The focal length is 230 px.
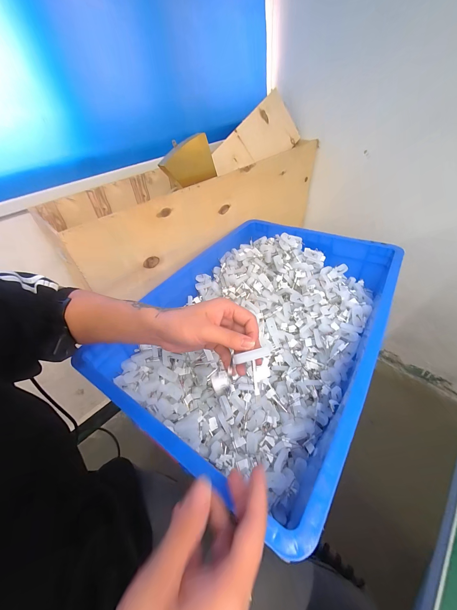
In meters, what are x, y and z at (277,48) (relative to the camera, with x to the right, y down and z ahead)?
(0.168, -0.870, 0.793)

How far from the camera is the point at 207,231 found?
61.8 cm

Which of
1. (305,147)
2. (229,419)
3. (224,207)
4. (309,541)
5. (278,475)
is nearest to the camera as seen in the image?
(309,541)

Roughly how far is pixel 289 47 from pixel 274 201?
535mm

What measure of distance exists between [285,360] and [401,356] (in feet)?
2.65

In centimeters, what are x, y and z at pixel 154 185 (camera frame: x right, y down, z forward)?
(-20.2, -32.5, 63.5)

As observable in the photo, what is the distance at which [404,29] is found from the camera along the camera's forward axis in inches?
28.50

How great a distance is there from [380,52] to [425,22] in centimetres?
11.7

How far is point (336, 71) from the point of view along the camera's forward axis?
856 millimetres

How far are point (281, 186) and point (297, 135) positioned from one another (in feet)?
0.69

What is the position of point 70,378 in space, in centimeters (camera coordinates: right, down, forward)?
(-52.2, 24.2, 77.0)

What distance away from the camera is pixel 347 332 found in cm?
47.6

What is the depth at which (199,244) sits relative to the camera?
2.030 ft

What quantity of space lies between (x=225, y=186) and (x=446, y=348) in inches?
39.17

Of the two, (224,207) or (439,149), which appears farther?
(439,149)

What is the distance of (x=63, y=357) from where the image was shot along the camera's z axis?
0.30 meters

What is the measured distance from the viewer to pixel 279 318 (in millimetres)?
562

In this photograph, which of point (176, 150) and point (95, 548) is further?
point (176, 150)

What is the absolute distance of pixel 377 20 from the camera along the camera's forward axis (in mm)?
738

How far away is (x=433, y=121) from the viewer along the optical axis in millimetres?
746

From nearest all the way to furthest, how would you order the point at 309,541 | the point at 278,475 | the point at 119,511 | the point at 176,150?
the point at 309,541, the point at 119,511, the point at 278,475, the point at 176,150

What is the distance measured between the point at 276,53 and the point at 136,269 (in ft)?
2.98

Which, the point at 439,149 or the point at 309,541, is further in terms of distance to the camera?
the point at 439,149
